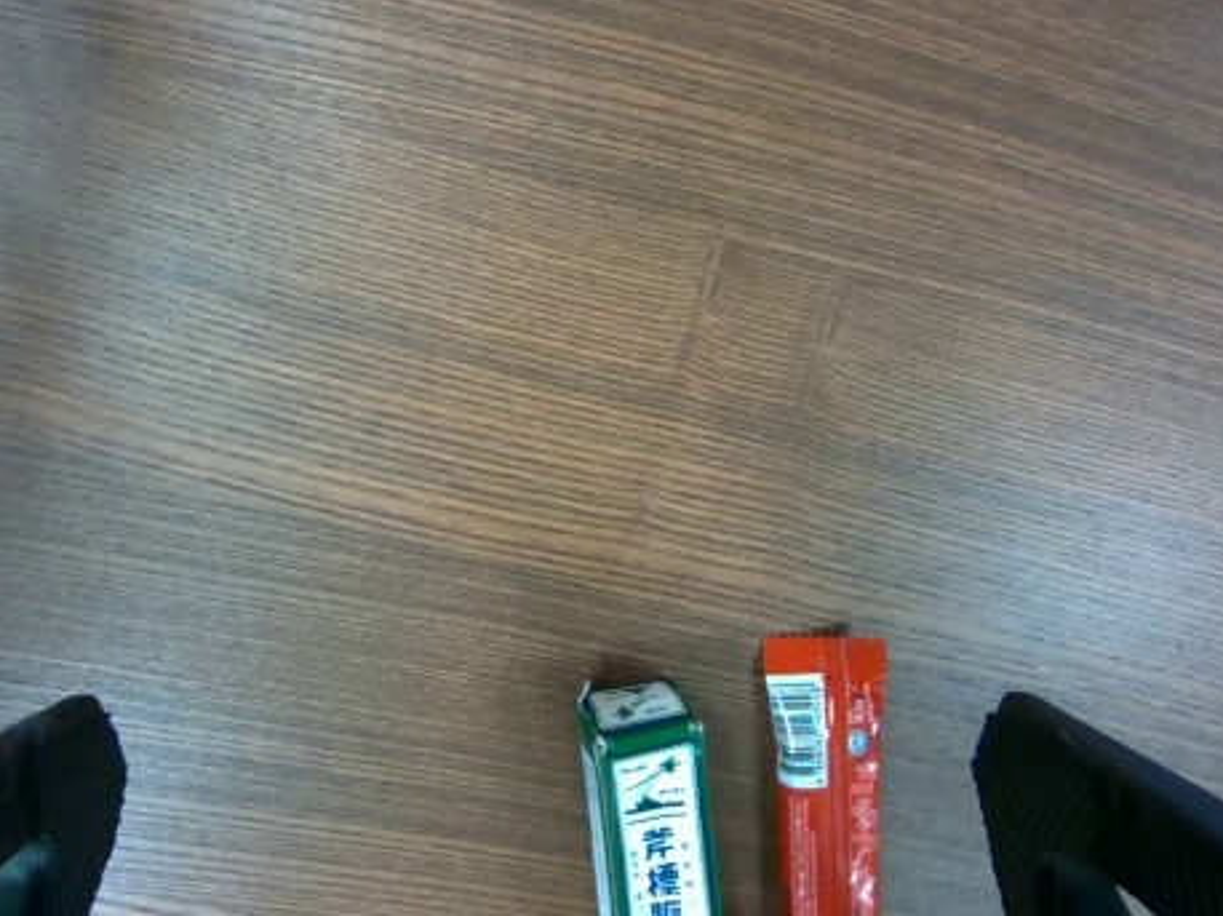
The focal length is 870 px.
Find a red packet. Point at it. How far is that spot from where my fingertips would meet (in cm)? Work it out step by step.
Where the fingertips would meet: pixel (546, 744), depth ≈ 9.5 cm
Red packet: pixel (823, 666), depth ≈ 24.7 cm
Forward = object depth − fingertip depth = 24.7 − 9.5 = 15.2 cm
Right of the fingertips ≈ 7.8 cm
Down from the fingertips ≈ 3.2 cm
Straight-line distance = √(forward² + right² + down²) = √(15.2² + 7.8² + 3.2²) = 17.4 cm
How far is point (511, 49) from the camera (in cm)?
22.6
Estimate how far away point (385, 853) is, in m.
0.247
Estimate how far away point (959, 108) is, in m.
0.240
